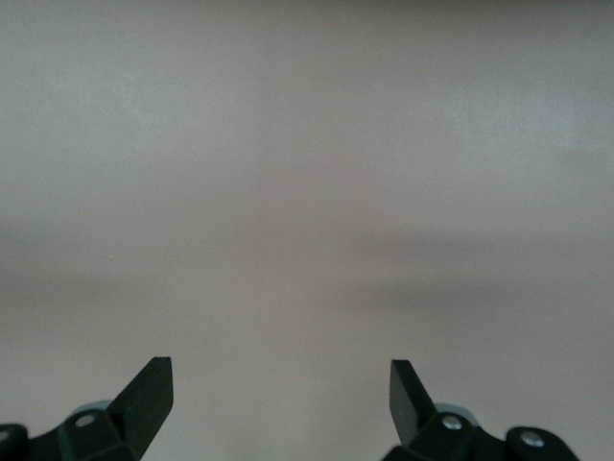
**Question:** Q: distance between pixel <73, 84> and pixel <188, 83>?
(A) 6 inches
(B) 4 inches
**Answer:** A

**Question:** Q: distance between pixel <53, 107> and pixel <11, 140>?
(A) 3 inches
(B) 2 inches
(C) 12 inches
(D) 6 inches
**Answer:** A

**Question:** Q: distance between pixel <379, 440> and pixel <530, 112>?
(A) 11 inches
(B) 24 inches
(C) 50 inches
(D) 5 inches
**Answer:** B

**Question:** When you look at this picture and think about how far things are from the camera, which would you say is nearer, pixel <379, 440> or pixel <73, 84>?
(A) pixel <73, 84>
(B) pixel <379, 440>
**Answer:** A

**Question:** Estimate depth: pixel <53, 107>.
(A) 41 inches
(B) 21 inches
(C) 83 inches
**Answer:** B

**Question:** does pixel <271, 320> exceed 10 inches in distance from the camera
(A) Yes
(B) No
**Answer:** A

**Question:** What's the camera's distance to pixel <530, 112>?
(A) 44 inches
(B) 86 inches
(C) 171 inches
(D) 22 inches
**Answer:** D

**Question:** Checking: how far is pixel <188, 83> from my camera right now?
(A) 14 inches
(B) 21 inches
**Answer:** B

